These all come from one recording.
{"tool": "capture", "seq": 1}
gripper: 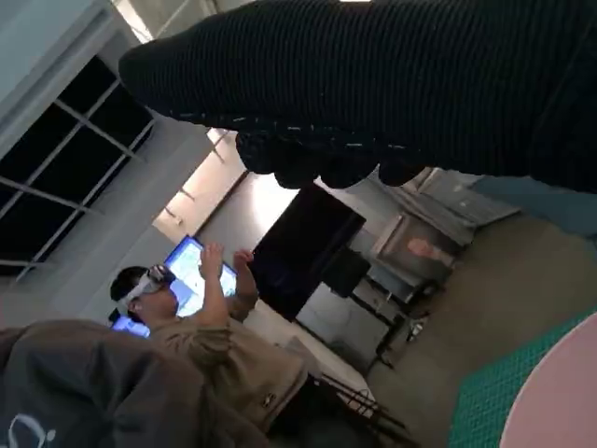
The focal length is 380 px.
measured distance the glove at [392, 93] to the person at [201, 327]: 0.957 metres
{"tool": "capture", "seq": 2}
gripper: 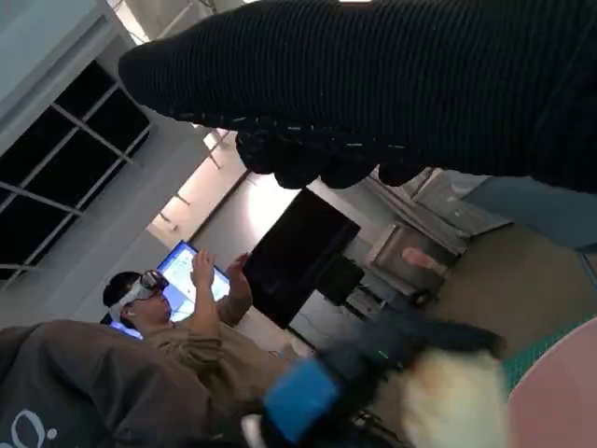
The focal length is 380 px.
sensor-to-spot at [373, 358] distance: 0.191 metres
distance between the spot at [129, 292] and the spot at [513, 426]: 1.099 metres
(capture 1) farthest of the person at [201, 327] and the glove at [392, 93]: The person
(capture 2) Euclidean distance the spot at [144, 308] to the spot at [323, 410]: 1.070 metres
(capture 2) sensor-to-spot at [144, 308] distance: 1.135 metres
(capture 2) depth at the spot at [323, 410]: 0.192 metres
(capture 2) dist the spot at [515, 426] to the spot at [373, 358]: 0.160 metres
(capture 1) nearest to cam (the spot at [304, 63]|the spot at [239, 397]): The spot at [304, 63]
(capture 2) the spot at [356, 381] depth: 0.192 metres
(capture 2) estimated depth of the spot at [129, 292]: 1.139 metres
